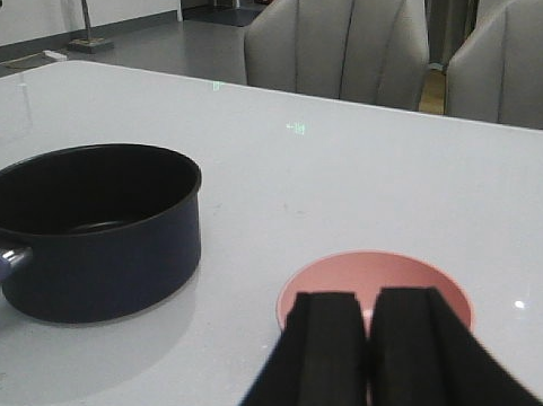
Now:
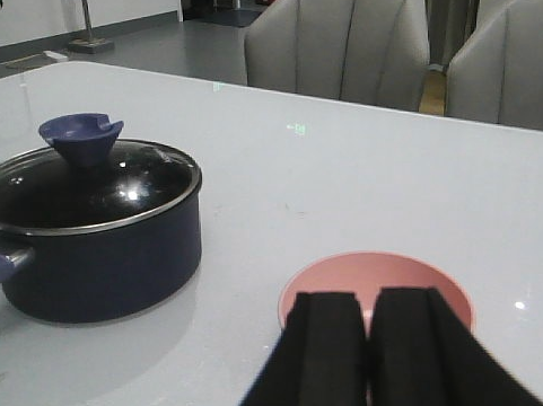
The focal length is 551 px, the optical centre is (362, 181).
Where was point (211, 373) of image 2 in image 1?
[210, 373]
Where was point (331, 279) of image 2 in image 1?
[330, 278]
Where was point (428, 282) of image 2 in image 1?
[427, 282]
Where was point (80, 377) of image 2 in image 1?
[79, 377]
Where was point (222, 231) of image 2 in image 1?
[222, 231]
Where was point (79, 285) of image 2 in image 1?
[78, 285]
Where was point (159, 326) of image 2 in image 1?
[158, 326]
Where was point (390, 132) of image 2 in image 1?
[389, 131]
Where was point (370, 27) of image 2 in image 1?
[370, 26]
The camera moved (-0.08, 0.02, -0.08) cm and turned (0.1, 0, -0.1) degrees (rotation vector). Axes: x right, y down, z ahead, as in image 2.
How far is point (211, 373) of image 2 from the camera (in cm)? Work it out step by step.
In image 1: (210, 373)
Lens distortion: small
With the camera's turn undone = (210, 373) rotated by (-0.1, 0, 0.1) degrees = (210, 374)
Parallax in x = 210 - 211 = -1 px, too small to triangulate
Depth by eye ~ 39.9 cm
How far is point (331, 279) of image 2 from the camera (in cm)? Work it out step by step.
In image 1: (330, 278)
Lens distortion: small
With the camera's turn undone = (330, 278) rotated by (-0.1, 0, 0.1) degrees = (330, 279)
Parallax in x = 330 - 331 = -1 px, too small to triangulate
Depth by eye ~ 42.5 cm
